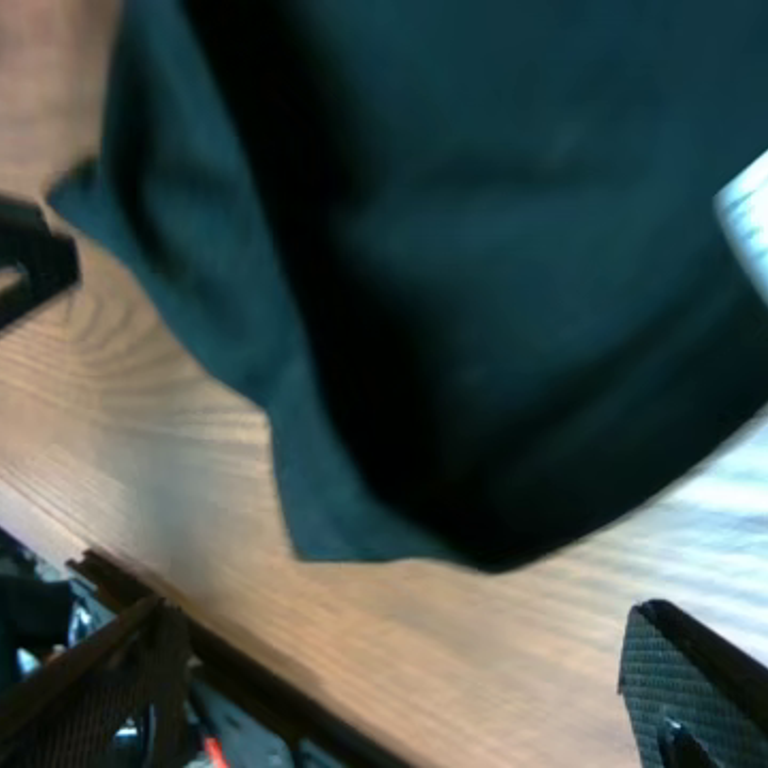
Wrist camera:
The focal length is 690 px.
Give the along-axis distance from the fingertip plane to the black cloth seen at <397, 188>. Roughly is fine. 0.13 m.
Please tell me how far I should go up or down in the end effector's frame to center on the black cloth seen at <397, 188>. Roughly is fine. Up by 0.04 m.
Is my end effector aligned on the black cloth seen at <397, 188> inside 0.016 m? No.
